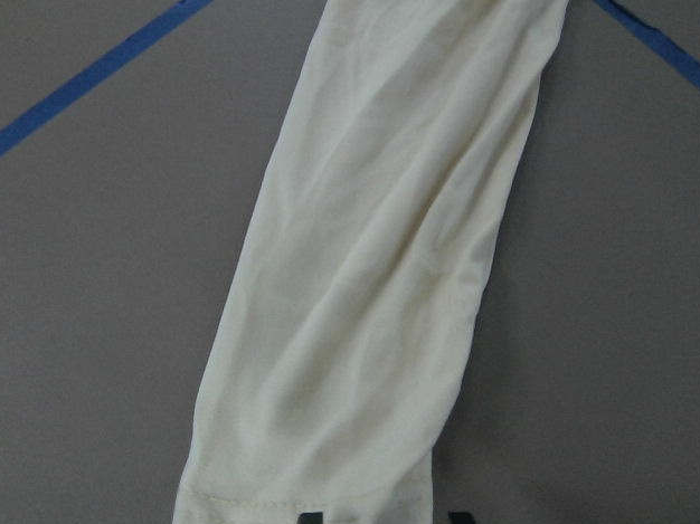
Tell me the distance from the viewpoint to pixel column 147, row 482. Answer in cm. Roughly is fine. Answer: 18 centimetres.
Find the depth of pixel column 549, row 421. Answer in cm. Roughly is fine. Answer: 18 centimetres.
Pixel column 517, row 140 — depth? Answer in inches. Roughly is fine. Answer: 8 inches.
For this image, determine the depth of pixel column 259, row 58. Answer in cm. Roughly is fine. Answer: 22 centimetres.
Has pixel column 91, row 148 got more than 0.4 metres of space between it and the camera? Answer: No.
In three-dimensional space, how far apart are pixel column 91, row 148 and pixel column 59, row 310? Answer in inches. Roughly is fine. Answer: 3 inches.
